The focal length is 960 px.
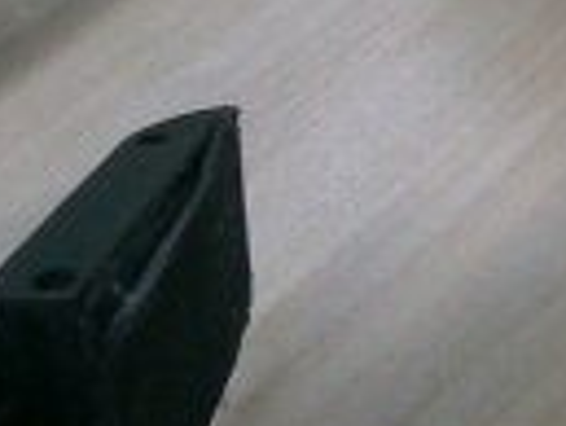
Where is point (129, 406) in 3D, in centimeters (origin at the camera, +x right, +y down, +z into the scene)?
(-1.0, 1.3, 7.2)

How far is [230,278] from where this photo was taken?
9.3 cm

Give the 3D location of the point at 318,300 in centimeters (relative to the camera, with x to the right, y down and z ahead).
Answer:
(0.5, 1.1, 12.9)

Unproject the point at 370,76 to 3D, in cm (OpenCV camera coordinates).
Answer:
(1.3, -2.0, 14.0)

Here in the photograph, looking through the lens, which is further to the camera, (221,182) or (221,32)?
(221,32)

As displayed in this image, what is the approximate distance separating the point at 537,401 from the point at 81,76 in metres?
0.077

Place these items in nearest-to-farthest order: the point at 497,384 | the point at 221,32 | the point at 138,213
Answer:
the point at 138,213, the point at 497,384, the point at 221,32

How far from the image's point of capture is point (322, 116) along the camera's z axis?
13.8cm

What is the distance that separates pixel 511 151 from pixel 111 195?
0.233 ft

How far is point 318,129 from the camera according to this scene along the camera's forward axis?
137 millimetres

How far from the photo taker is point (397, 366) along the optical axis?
0.410 feet

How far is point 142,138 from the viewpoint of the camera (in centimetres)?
9.2

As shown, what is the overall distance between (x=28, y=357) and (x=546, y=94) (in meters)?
0.092

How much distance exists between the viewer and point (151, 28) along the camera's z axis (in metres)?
0.144

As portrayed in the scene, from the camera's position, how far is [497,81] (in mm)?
139

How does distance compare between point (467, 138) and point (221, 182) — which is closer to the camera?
point (221, 182)

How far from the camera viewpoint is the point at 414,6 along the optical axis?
0.144 m

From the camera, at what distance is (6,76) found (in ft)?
0.467

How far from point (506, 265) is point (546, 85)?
0.096ft

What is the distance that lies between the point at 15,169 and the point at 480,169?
0.206 ft

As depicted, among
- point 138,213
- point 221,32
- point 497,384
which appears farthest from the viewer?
point 221,32

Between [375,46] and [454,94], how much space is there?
0.014 m
